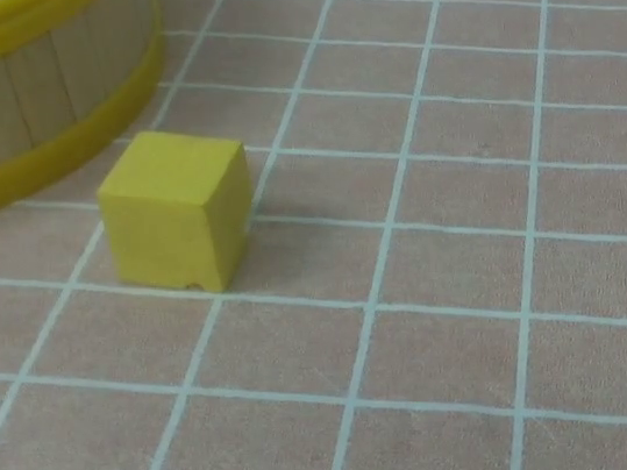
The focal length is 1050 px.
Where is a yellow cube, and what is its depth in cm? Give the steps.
Location: (177, 185)
Opposite edges: (164, 286), (181, 134)
Apparent span = √((181 - 164)² + (286 - 134)²) = 153 px
Real span ≈ 4.8 cm
Depth = focal length × real span / apparent span = 1050 × 4.8 / 153 = 32.9 cm
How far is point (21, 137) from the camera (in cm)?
36.2
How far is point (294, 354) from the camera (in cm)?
31.5
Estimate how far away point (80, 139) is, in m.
0.383
